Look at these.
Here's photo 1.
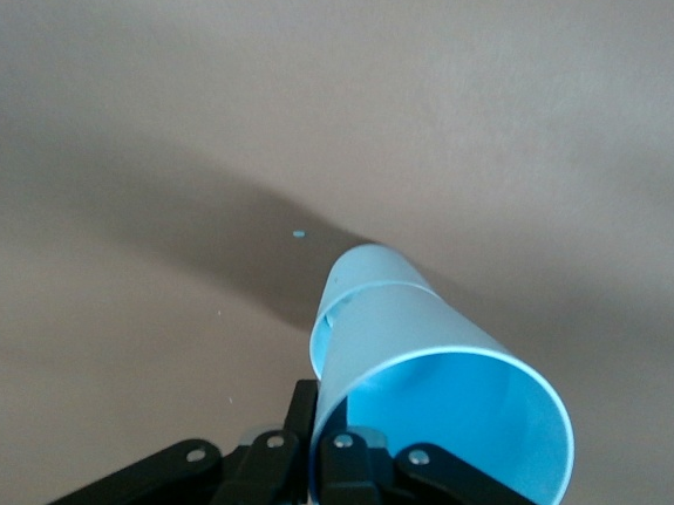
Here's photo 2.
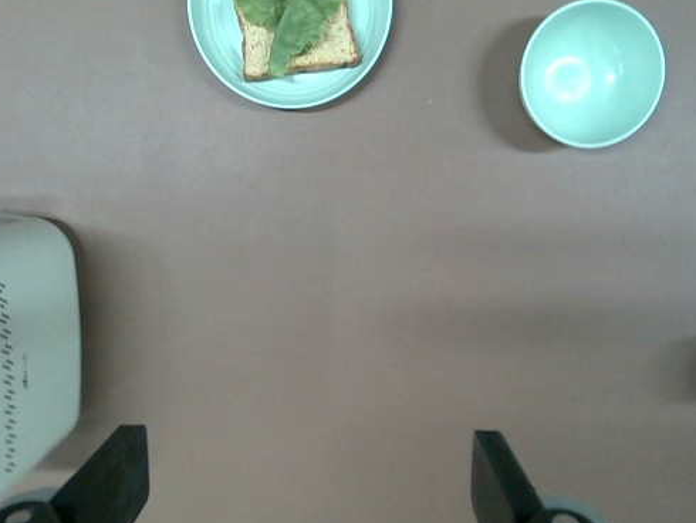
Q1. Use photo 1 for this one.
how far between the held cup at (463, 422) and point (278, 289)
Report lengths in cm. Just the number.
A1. 16.3

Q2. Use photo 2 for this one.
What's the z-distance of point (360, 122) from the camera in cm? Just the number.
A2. 56.5

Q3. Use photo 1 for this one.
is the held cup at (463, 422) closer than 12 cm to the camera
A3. Nope

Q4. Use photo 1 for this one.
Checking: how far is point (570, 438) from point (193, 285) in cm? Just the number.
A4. 23.9

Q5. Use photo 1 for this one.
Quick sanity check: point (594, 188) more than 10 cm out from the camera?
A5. Yep

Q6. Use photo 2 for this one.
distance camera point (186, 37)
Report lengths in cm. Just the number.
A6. 55.1

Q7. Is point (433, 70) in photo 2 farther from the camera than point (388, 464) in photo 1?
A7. Yep

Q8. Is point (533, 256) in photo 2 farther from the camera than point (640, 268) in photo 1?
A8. Yep

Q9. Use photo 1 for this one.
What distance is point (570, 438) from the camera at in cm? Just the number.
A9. 12.5

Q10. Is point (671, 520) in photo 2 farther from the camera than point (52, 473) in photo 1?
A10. Yep

